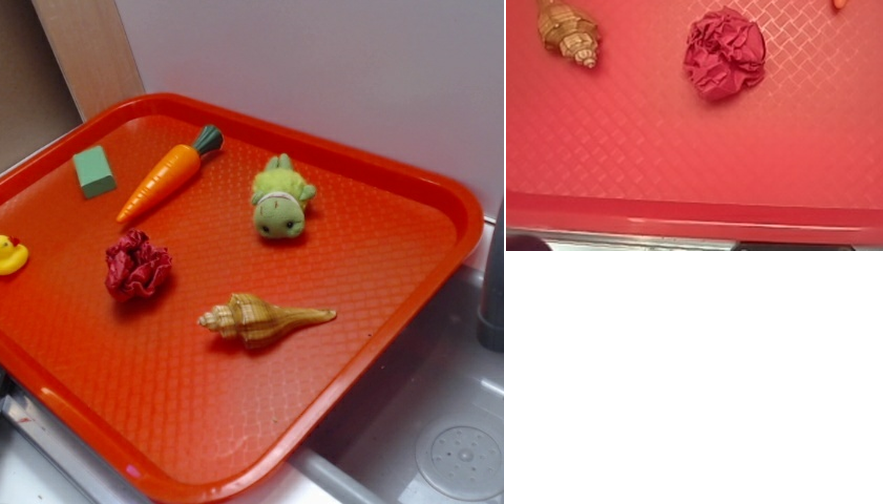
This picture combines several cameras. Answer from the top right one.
[request] Taking depth into account, what's the distance between the tray located at <761, 164> and the crumpled red ball located at <727, 54>?
[A] 5 centimeters
[B] 14 centimeters
[C] 10 centimeters
[D] 7 centimeters
[reply] D
[request] What's the camera's distance to the tray located at <761, 164>?
[A] 13 centimeters
[B] 26 centimeters
[reply] B
[request] How wide is the crumpled red ball located at <727, 54> where the fingers would close on it?
[A] 3 centimeters
[B] 5 centimeters
[reply] B
